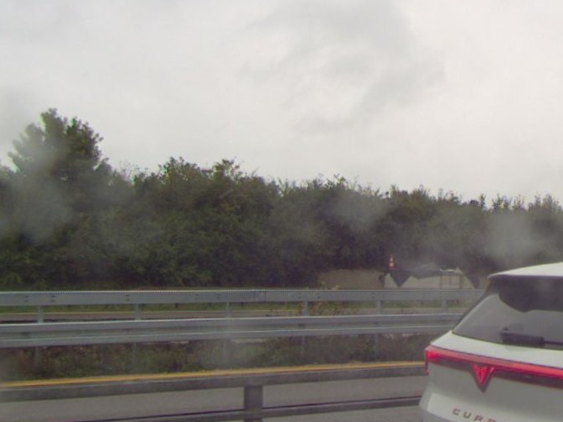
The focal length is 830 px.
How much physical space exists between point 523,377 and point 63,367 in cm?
1020

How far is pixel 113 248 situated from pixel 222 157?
24.8 feet

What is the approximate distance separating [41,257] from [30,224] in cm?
135

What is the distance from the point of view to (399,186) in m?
52.6

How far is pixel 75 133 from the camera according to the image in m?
38.7

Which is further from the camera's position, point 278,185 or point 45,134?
point 278,185

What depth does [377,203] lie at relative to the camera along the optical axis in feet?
153

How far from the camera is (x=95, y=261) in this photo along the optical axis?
123 ft

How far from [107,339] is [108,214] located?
26287 mm

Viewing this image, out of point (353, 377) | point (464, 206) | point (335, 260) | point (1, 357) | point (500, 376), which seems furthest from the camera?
point (464, 206)

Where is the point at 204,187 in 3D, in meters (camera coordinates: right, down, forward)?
(-3.52, -1.07, 40.62)

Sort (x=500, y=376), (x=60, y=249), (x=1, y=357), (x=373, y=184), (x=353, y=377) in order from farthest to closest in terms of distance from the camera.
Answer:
(x=373, y=184), (x=60, y=249), (x=1, y=357), (x=353, y=377), (x=500, y=376)

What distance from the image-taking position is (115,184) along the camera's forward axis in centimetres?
3930

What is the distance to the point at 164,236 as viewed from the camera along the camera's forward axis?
38.5 m

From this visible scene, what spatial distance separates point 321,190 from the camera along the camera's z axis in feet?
142

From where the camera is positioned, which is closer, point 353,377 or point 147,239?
point 353,377

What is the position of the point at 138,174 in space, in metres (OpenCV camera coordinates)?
(-6.31, -1.53, 39.21)

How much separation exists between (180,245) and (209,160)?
509cm

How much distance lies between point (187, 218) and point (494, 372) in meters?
37.4

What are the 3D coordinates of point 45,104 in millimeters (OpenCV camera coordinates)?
(-10302, -4489, 39427)

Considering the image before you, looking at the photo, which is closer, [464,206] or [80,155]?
[80,155]

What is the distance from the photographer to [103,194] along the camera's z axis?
129 feet

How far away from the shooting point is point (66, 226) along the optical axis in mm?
37178
